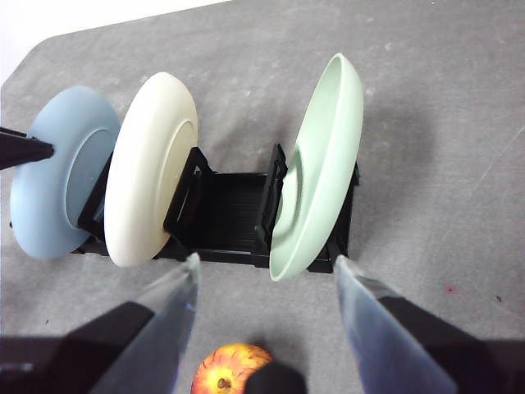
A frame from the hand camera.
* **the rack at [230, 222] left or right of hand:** Left
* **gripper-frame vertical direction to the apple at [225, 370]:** Down
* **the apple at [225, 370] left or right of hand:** Left
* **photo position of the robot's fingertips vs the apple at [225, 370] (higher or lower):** Higher
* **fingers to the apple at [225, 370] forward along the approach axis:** 0.107 m
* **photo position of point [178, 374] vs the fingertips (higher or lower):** Lower
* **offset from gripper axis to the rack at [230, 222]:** Left: 0.045 m, down: 0.118 m
